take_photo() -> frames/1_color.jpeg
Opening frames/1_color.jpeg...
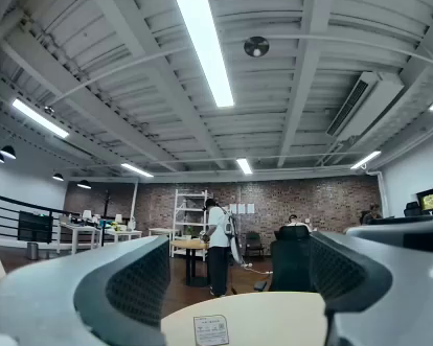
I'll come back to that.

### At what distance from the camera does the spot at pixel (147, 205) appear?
5.4 meters

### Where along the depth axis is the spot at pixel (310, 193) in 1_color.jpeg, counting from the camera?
4.2 meters

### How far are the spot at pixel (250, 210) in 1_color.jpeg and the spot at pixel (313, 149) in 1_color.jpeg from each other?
2.5 meters

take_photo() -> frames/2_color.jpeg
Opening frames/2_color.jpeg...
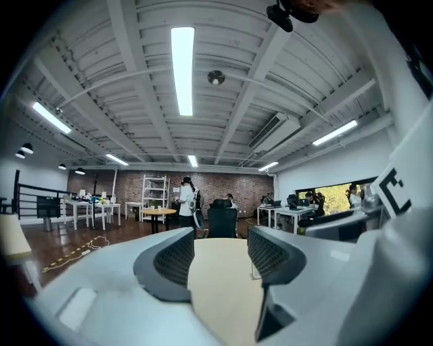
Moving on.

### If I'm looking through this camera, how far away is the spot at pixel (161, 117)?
1.9 meters

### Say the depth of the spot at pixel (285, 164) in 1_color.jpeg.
4.4 meters

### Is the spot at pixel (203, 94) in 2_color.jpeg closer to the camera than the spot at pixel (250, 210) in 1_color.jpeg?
yes

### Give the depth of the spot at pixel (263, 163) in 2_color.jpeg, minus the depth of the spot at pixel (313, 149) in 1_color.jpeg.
1.4 meters

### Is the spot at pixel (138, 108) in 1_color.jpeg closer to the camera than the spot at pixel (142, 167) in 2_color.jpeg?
yes

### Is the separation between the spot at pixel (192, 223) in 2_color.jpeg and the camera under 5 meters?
yes

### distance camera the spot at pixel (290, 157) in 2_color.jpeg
3.8 meters

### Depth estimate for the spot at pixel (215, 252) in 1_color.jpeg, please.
2.2 meters

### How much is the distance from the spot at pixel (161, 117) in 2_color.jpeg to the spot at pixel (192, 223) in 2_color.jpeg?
2.4 meters

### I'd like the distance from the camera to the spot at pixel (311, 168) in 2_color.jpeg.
3.2 meters

